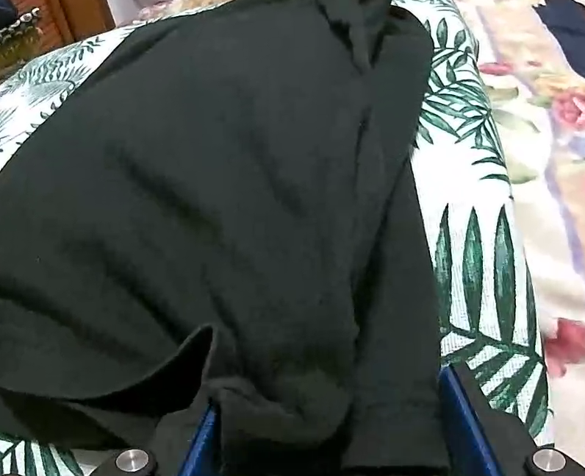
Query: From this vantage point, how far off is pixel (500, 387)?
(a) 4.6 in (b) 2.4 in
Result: (a) 4.6 in
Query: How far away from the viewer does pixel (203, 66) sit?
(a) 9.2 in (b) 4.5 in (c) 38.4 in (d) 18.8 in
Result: (a) 9.2 in
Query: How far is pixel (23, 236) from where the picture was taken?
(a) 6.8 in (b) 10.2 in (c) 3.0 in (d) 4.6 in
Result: (a) 6.8 in
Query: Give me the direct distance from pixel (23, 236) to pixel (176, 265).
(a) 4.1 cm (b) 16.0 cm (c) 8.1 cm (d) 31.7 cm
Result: (c) 8.1 cm
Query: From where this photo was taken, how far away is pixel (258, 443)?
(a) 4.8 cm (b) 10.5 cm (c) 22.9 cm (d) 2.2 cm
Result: (b) 10.5 cm
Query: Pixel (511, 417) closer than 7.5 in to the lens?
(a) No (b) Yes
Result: (b) Yes
